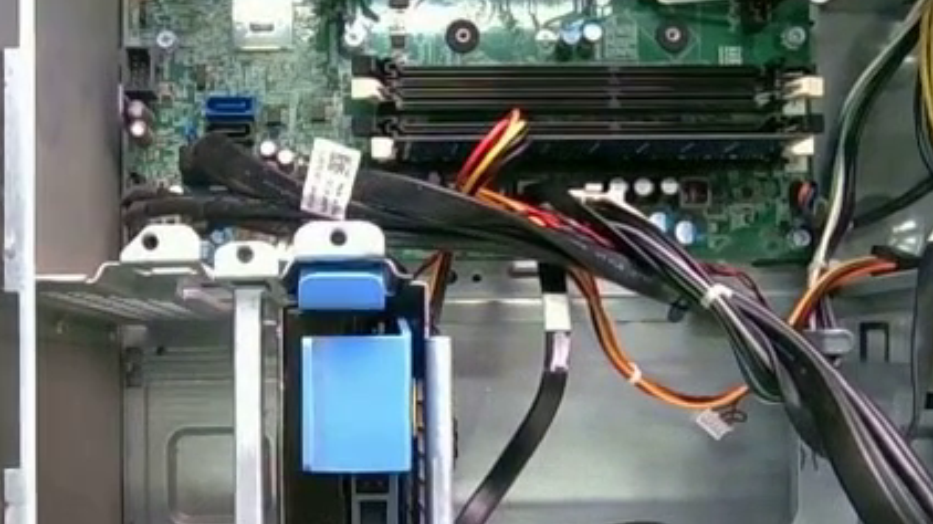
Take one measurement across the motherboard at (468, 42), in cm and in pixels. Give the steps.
Physical size ≈ 24.3 cm
Edge pixels: (127, 42), (812, 42)
Apparent size = 812 - 127 = 685 px
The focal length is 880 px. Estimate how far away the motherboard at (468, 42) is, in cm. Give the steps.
Distance from the camera = focal length × physical size / apparent size = 880 × 24.3 / 685 = 31.2 cm
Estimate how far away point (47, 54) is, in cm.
22.6
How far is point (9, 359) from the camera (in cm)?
15.7
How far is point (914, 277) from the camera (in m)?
0.245
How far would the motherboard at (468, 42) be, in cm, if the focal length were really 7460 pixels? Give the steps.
Distance from the camera = focal length × physical size / apparent size = 7460 × 24.3 / 685 = 264.6 cm
